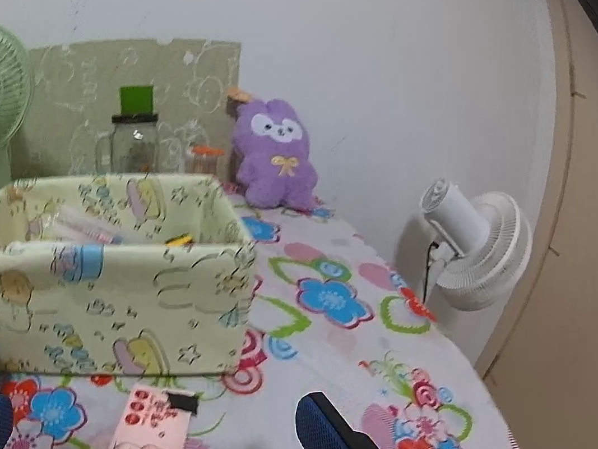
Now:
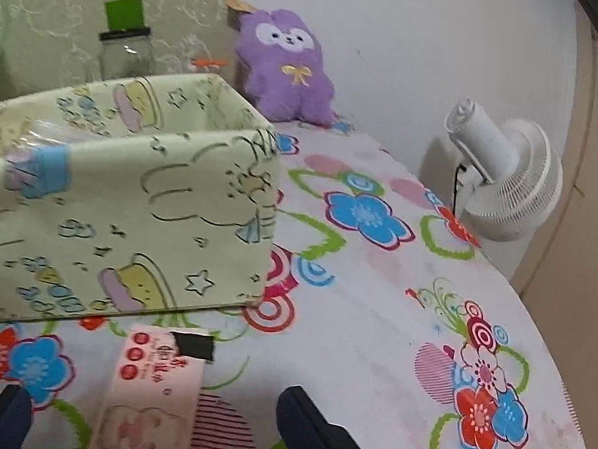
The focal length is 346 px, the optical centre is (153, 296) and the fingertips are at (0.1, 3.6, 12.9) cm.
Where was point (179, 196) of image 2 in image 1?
[179, 290]
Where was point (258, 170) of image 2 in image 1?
[239, 274]
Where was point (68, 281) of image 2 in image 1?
[87, 346]
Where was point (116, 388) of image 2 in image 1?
[122, 430]
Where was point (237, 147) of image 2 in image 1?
[224, 258]
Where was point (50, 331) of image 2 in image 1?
[66, 384]
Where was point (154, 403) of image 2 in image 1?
[152, 442]
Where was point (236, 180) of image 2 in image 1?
[222, 281]
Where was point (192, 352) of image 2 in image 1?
[181, 406]
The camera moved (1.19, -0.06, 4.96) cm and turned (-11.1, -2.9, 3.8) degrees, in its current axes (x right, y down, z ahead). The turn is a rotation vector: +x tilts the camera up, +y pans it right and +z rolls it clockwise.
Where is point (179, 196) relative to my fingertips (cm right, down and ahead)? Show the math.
Match in image 1: (179, 290)
Lens distortion: too large to triangulate
Depth by eye ≈ 13.2 cm
Right of the camera ≈ 1.0 cm
Down from the camera ≈ -4.0 cm
Offset = (right, down, depth) − fingertips = (1.0, -4.0, 13.2) − (0.1, 3.6, 12.9) = (0.9, -7.6, 0.3) cm
Between the fingers? no
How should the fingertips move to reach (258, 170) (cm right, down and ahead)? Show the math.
Match in image 1: (239, 274)
Lens distortion: too large to triangulate
Depth by eye ≈ 12.2 cm
Right of the camera ≈ 4.0 cm
Down from the camera ≈ -4.8 cm
Offset = (right, down, depth) − fingertips = (4.0, -4.8, 12.2) − (0.1, 3.6, 12.9) = (3.9, -8.4, -0.7) cm
Between the fingers? no
